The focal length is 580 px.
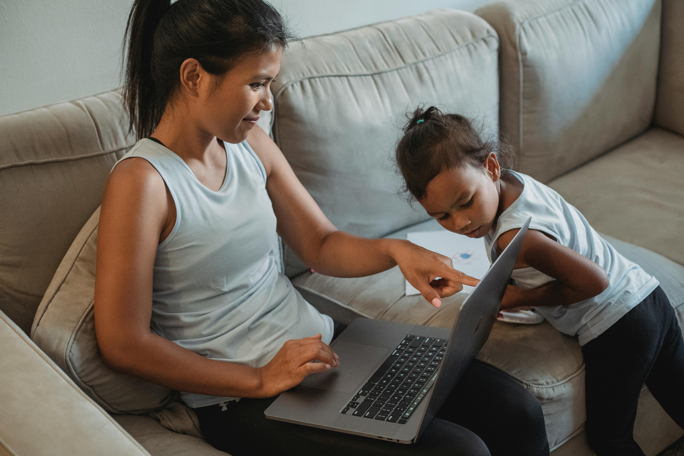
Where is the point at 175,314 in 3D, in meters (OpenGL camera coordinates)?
(-0.31, -0.16, -1.07)

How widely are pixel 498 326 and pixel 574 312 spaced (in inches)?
6.6

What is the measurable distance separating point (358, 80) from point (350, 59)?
0.07m

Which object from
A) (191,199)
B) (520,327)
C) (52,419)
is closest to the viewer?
(52,419)

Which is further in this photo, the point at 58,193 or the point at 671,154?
the point at 671,154

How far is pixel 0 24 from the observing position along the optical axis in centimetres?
127

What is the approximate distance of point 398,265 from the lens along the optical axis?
1170 millimetres

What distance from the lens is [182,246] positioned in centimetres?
104

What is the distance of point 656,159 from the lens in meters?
2.01

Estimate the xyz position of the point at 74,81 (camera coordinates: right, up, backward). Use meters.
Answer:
(-0.65, 0.36, -1.42)

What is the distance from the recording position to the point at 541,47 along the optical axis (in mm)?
1811

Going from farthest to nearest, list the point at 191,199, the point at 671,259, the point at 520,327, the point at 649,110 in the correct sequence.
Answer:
the point at 649,110 > the point at 671,259 > the point at 520,327 > the point at 191,199

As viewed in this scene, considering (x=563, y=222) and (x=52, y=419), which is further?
(x=563, y=222)

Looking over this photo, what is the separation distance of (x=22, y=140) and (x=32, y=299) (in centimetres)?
30

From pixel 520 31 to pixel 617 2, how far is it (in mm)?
461

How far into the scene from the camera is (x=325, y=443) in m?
0.95

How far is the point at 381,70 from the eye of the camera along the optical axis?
1.62 m

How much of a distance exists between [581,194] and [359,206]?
77 cm

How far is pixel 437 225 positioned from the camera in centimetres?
175

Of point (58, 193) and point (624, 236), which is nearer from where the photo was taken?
point (58, 193)

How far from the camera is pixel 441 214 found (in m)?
1.15

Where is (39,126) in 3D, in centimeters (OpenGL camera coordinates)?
(-60, 20, -114)

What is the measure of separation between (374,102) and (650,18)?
1181 millimetres
